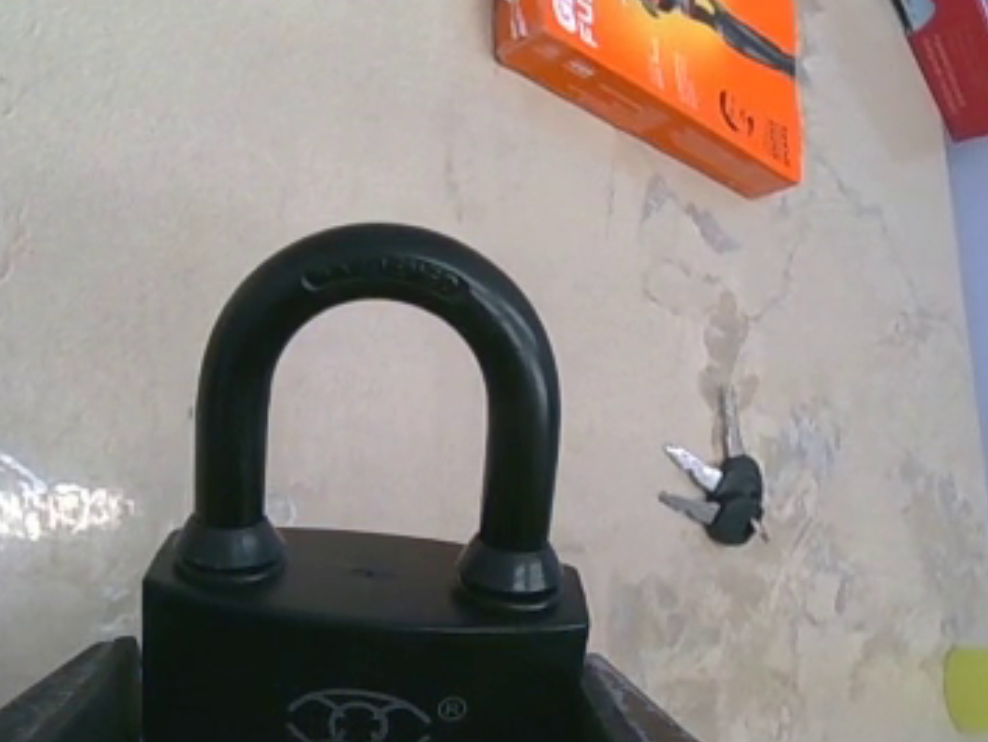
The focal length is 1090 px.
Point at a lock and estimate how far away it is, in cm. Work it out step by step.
Location: (364, 701)
Edge pixels: (146, 580), (584, 602)
Size in the image = sqrt((584 - 146)^2 + (602 - 580)^2) = 439 px
Physical size: about 5.1 cm
Distance = focal length * physical size / size in the image = 1090 * 5.1 / 439 = 12.7 cm
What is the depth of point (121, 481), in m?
0.274
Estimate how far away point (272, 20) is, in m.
0.321
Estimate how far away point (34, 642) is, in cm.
25.5
